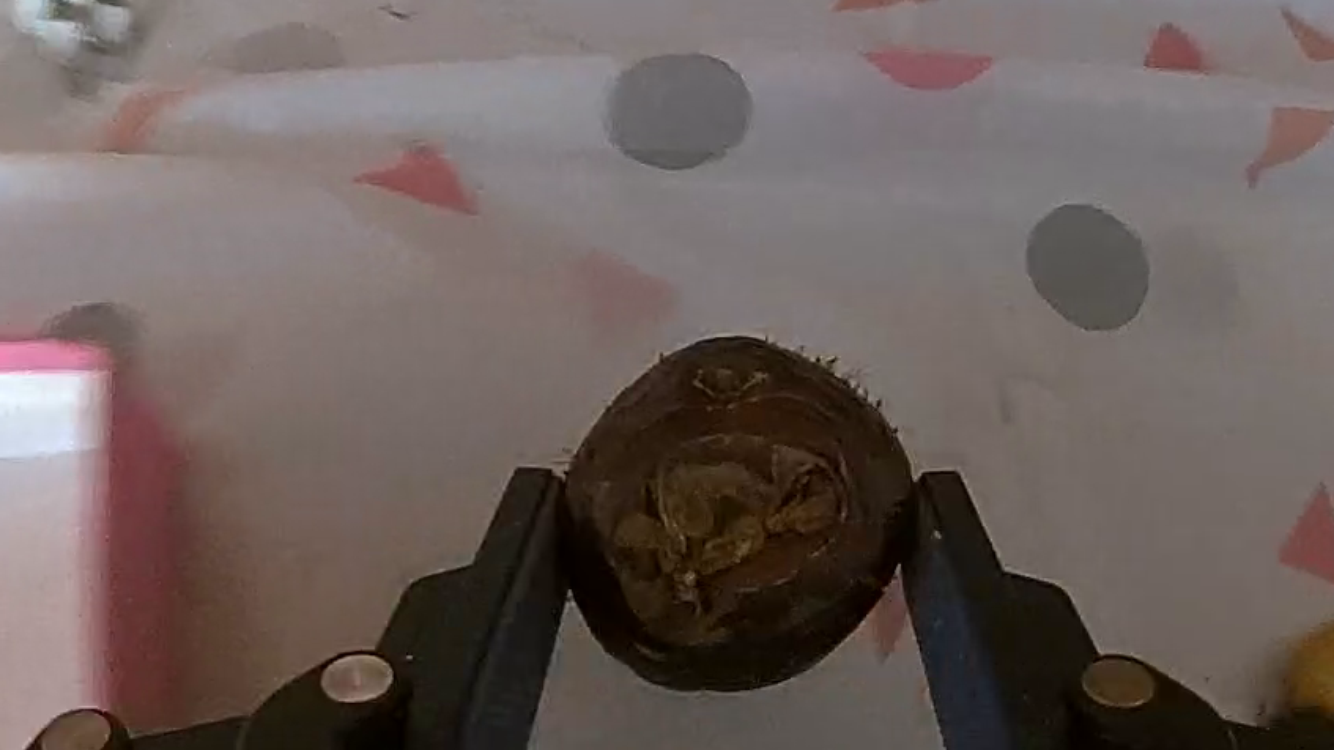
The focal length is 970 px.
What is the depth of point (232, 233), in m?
0.173
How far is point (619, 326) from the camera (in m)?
0.183
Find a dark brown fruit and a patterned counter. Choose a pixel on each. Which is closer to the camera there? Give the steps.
Dark brown fruit: pixel (736, 533), depth ≈ 10.7 cm
Patterned counter: pixel (1056, 118), depth ≈ 21.5 cm
Comparison: 10.7 < 21.5
Answer: dark brown fruit
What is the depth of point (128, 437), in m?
0.131
